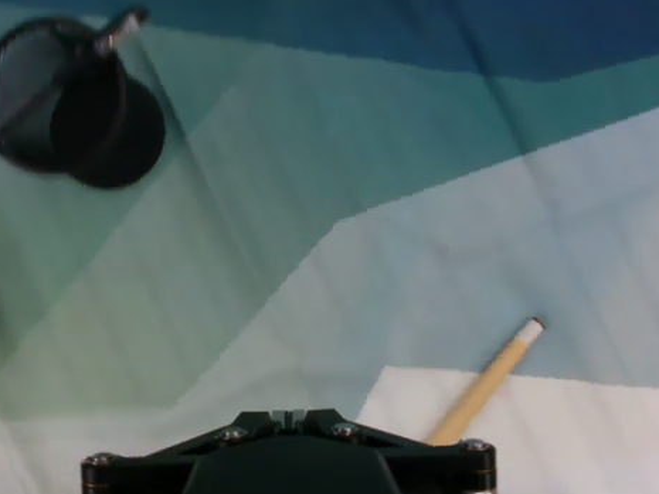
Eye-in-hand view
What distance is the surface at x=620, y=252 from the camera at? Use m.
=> 0.479 m
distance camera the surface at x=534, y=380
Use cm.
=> 47.4 cm
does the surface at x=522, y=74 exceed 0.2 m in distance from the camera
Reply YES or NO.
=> YES
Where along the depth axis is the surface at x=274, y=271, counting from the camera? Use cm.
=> 47.2 cm
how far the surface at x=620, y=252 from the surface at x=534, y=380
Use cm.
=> 11.1 cm
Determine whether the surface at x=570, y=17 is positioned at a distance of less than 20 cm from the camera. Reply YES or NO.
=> NO
